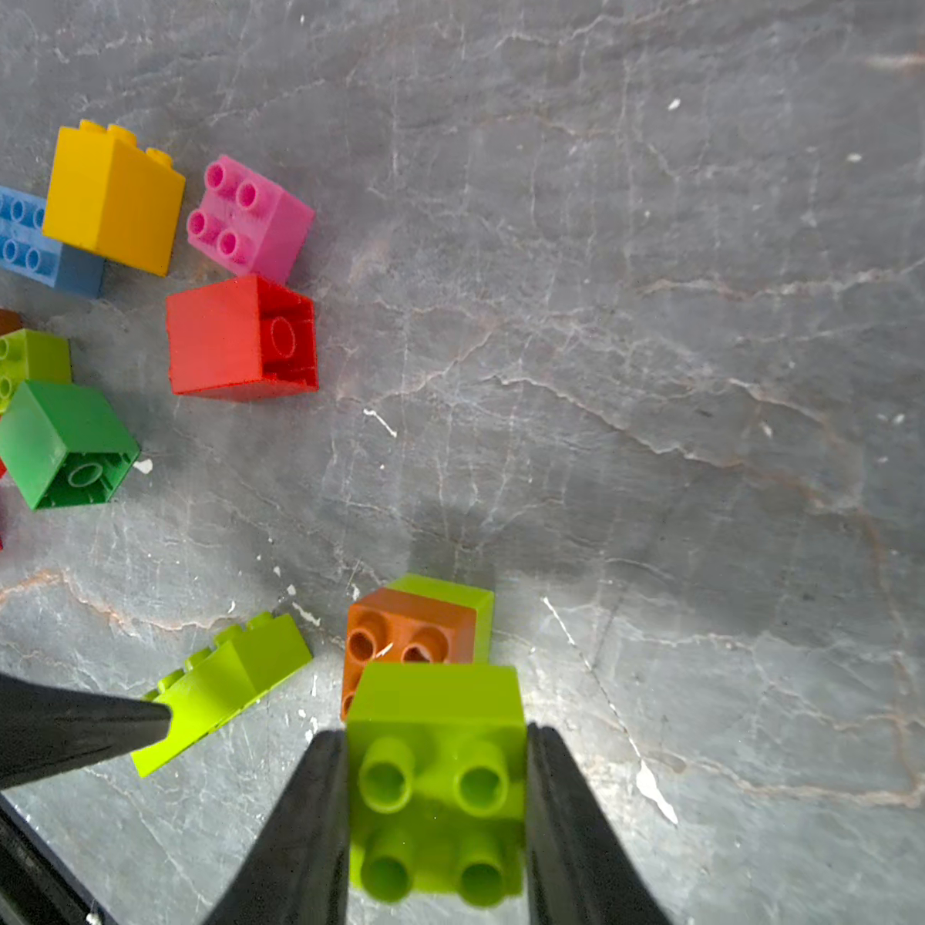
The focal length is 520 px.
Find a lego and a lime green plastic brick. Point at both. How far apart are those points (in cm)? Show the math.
Lego: pixel (117, 190), depth ≈ 19.0 cm
Lime green plastic brick: pixel (256, 653), depth ≈ 17.4 cm
Difference in the image plane ≈ 16.3 cm
Depth difference = 19.0 - 17.4 = 1.6 cm
Straight-line distance = √(difference in the image plane² + depth difference²) = √(16.3² + 1.6²) = 16.4 cm
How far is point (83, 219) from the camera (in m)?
0.191
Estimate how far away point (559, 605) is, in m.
0.160
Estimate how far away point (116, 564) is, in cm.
23.3
